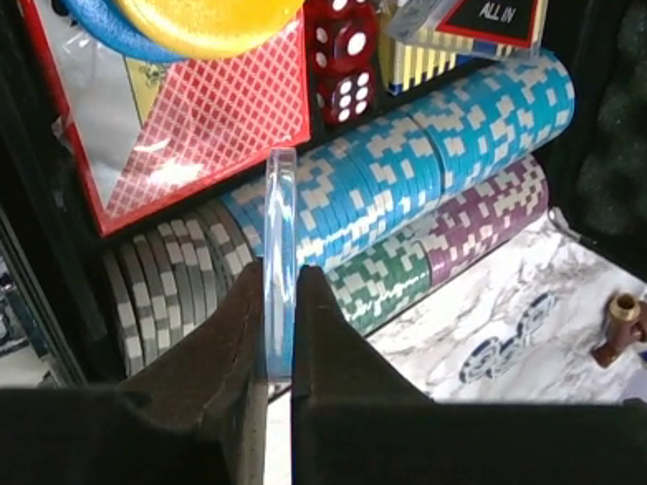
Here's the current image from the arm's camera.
The surface at (100, 80) lies at a distance from the surface at (210, 229) of about 5.3 cm.
From the lens, the surface at (412, 312) is about 35.8 cm away.
As far as I can tell, the surface at (93, 265) is 16.3 cm from the camera.
As the crow flies, the surface at (93, 265) to the surface at (457, 50) is 12.0 cm.
